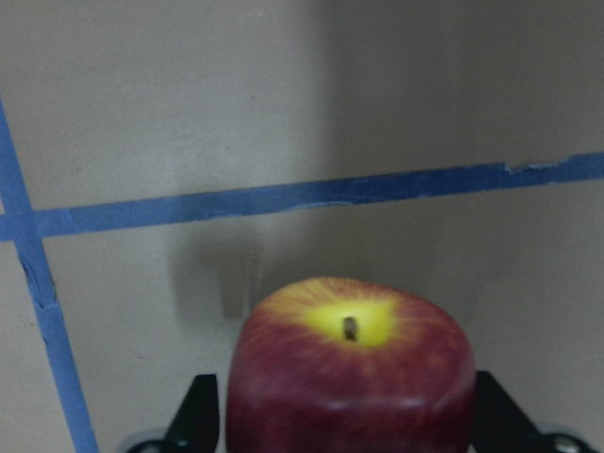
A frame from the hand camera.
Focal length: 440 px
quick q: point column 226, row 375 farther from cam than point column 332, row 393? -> yes
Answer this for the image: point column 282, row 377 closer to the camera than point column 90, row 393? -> yes
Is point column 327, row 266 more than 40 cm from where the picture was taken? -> no
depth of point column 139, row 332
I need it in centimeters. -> 17.8 cm
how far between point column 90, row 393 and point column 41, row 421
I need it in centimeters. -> 2.7 cm
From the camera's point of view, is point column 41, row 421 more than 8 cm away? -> yes
